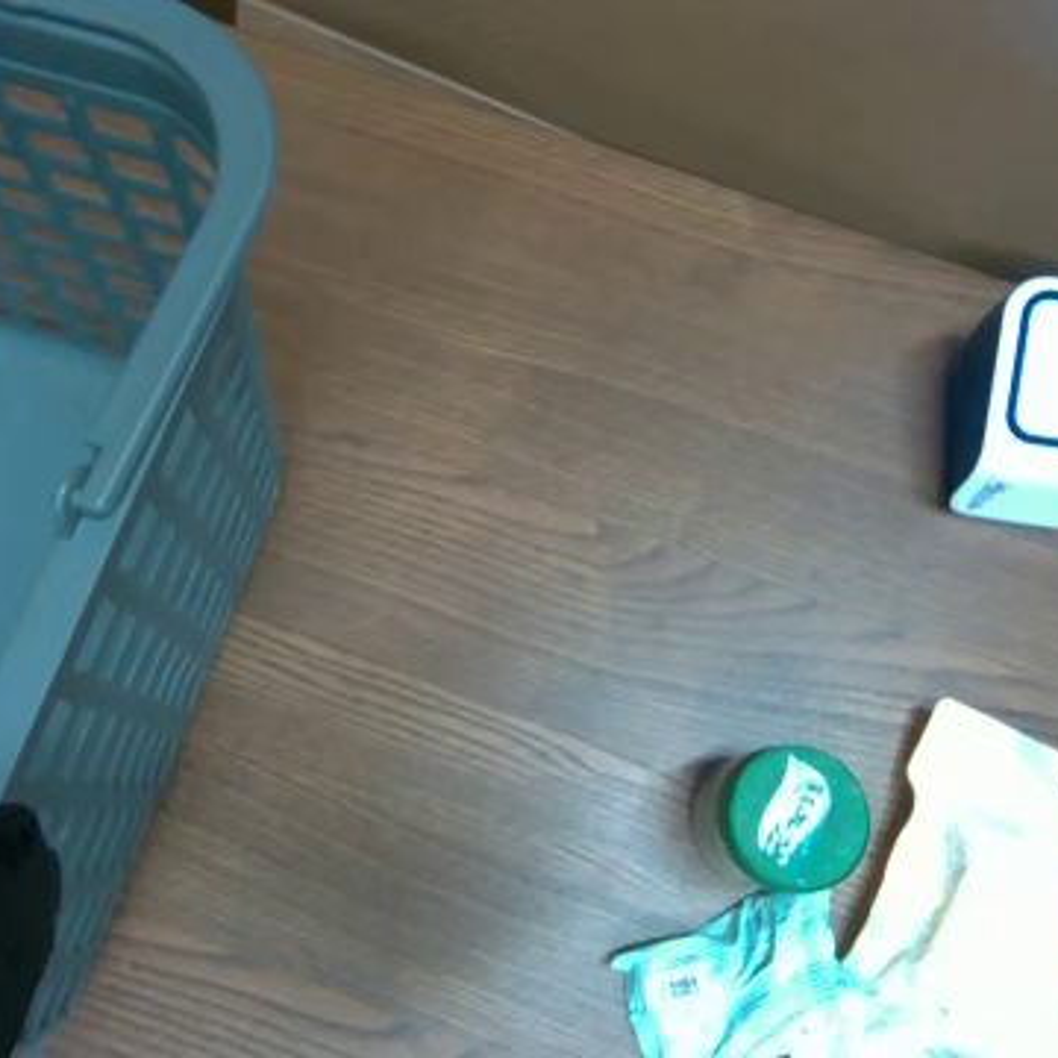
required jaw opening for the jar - 6.2 centimeters
